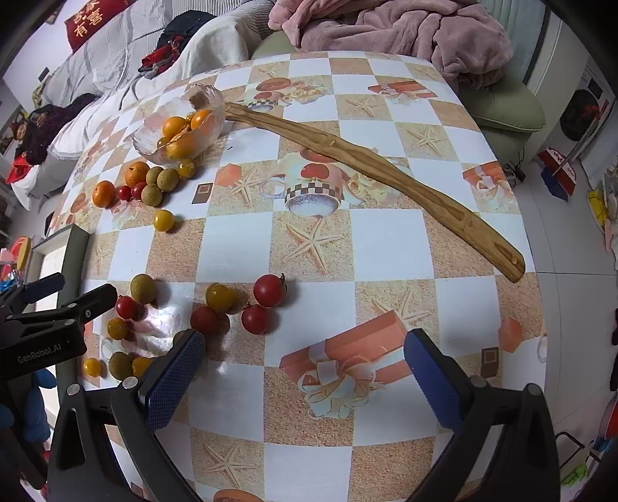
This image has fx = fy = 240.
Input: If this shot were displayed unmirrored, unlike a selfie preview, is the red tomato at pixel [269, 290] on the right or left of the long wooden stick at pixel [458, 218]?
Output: left
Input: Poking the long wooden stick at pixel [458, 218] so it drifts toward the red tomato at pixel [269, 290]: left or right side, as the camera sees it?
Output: right
